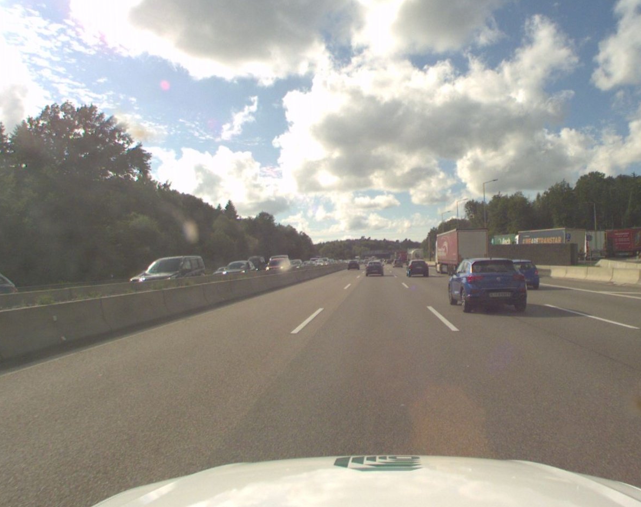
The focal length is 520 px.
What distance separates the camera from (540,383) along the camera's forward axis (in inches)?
238

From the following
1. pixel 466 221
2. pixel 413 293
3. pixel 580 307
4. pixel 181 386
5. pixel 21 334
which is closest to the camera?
pixel 181 386

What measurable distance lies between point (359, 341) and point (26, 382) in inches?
209

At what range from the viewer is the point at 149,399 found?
242 inches

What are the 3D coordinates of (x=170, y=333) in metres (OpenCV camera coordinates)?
(-3.24, 1.76, 11.96)

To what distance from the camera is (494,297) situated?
12833mm

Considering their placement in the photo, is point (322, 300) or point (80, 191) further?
point (80, 191)

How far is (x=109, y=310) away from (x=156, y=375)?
238 inches

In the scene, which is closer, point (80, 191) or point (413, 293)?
point (413, 293)

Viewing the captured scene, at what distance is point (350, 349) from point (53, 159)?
6853cm

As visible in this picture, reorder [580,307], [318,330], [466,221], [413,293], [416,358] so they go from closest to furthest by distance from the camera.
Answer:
[416,358] → [318,330] → [580,307] → [413,293] → [466,221]

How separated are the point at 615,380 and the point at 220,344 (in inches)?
269

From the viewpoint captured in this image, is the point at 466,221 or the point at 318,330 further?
the point at 466,221

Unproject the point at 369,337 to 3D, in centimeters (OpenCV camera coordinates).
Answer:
(103, 164, 1035)

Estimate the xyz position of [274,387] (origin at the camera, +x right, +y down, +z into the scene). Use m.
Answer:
(-0.52, 1.60, 6.43)

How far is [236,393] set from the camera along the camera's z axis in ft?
20.4

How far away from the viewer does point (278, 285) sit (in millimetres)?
32450

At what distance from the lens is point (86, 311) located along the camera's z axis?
11.9 metres

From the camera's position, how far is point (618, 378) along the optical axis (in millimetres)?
6154

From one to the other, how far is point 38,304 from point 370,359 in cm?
774

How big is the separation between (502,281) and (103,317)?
9.54m

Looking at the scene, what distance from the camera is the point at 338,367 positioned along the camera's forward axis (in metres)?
7.53

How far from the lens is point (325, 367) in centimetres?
752
